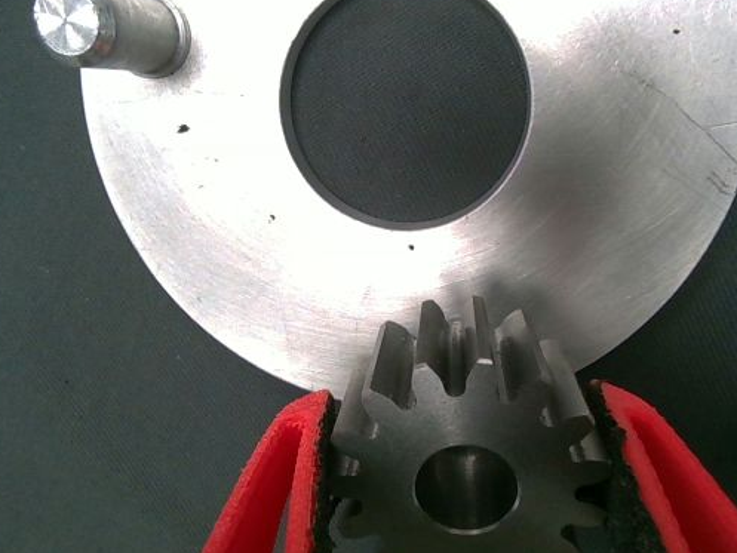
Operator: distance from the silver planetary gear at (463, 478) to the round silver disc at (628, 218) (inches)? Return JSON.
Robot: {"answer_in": 2.5}
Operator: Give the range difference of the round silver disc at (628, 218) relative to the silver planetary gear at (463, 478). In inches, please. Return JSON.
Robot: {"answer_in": 0.9}
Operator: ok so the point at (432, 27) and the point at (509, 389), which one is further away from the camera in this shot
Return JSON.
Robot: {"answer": "point at (432, 27)"}
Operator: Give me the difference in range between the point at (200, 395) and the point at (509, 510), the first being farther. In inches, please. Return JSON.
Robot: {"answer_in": 2.5}
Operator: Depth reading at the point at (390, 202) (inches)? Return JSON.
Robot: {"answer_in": 4.9}
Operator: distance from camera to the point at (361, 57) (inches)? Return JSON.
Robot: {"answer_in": 4.6}
